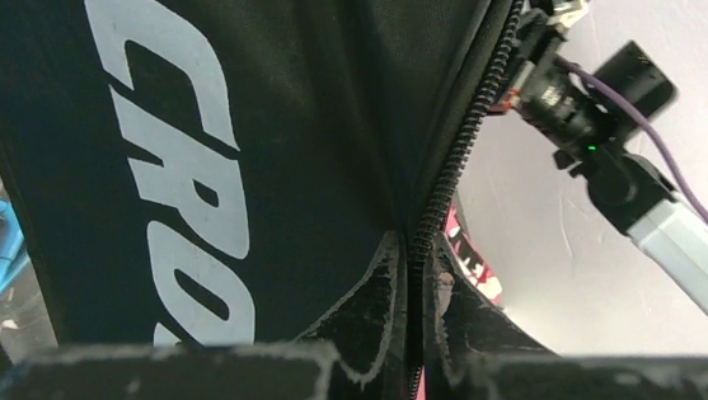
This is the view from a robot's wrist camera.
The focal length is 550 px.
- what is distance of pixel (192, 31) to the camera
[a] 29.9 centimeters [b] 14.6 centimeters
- b
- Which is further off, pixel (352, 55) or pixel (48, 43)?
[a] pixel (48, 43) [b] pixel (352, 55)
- a
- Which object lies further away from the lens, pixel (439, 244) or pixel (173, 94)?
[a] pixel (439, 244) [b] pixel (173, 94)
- b
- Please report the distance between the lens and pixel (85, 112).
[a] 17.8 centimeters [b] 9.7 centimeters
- a
